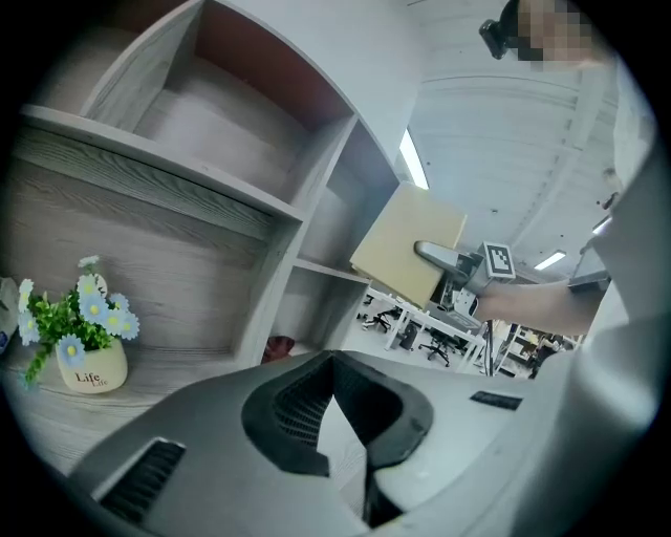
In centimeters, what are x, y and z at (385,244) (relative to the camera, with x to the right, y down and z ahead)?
(9.0, -4.3, 28.7)

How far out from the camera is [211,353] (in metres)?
0.279

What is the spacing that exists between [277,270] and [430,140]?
8.267 ft

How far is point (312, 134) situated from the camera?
0.953ft

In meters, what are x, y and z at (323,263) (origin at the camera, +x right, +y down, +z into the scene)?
(-0.040, -0.012, 0.464)

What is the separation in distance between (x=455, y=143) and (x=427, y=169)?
0.755m

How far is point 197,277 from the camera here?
24.3 centimetres

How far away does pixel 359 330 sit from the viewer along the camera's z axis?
9.584 ft

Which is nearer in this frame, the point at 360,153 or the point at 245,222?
the point at 245,222

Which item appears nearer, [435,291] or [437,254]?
[437,254]

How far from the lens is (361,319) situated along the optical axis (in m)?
3.559

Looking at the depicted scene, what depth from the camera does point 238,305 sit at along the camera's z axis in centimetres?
31.8

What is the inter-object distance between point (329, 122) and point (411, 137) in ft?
5.884

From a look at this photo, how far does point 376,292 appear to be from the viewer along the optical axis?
2684 millimetres

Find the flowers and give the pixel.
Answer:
(79, 310)

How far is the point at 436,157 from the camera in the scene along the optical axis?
5.971 ft

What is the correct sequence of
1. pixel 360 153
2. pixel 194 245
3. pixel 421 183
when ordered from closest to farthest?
1. pixel 194 245
2. pixel 360 153
3. pixel 421 183

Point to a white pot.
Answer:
(92, 369)

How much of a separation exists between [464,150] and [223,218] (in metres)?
2.615
